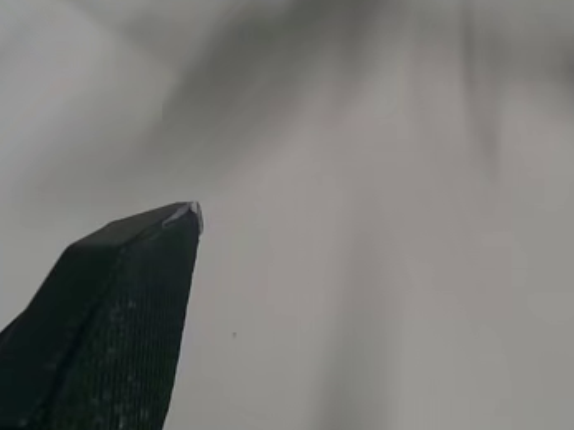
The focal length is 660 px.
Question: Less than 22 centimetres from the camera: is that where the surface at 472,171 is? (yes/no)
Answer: no

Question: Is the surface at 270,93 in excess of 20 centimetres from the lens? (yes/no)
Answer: yes

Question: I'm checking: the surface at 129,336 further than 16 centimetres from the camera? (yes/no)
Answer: no

